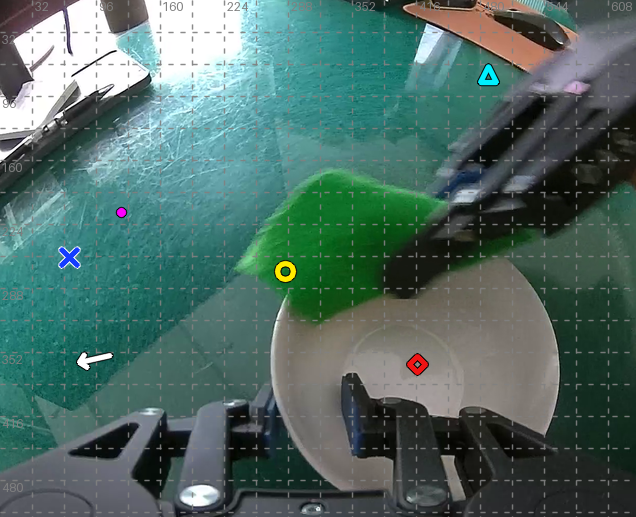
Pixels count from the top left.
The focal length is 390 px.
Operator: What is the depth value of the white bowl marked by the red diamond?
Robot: 15.0 centimetres
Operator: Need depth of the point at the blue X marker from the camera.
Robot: 20.9 centimetres
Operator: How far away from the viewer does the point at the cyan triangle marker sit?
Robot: 31.8 centimetres
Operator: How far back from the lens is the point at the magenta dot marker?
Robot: 22.6 centimetres
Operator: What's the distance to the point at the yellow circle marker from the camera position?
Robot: 14.1 centimetres
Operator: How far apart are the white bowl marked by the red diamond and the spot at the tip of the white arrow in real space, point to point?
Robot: 17.3 centimetres
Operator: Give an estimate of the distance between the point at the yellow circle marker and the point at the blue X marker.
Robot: 16.1 centimetres
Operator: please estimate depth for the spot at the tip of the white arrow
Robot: 17.5 centimetres
